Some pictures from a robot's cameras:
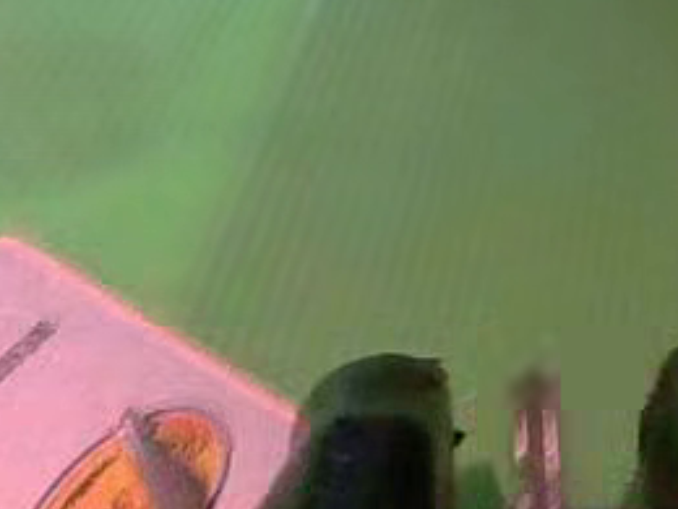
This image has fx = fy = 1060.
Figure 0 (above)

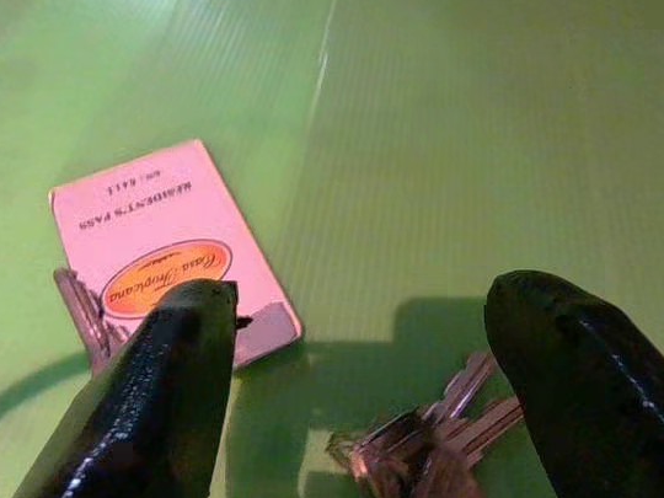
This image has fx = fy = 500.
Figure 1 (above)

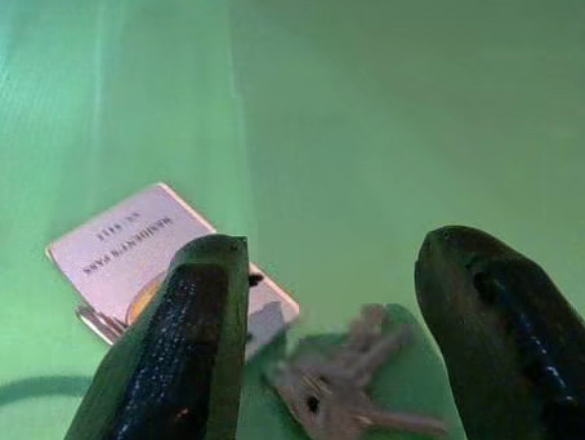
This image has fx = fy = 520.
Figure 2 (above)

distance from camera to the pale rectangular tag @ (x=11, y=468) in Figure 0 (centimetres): 16
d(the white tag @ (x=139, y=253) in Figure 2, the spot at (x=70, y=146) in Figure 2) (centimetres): 7
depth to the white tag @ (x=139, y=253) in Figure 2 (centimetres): 20
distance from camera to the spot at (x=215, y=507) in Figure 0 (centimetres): 16
